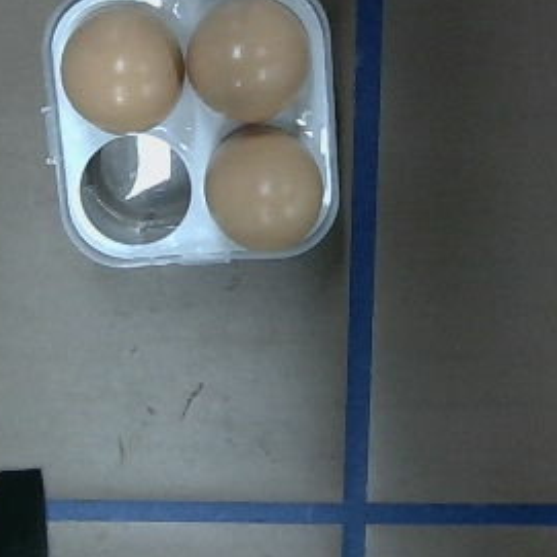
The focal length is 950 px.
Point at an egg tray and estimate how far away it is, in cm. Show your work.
Position in the image: (194, 128)
Edge pixels: (48, 128), (331, 112)
Span in pixels = sqrt((331 - 48)**2 + (128 - 112)**2) = 283 px
Physical span ~ 10.2 cm
Distance = focal length * physical span / span in pixels = 950 * 10.2 / 283 = 34.2 cm
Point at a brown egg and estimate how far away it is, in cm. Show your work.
Position in the image: (262, 179)
Edge pixels: (264, 128), (264, 249)
Span in pixels = 249 - 128 = 121 px
Physical span ~ 4.2 cm
Distance = focal length * physical span / span in pixels = 950 * 4.2 / 121 = 33.0 cm
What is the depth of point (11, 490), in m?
0.134
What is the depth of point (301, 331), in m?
0.391
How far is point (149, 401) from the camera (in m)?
0.398
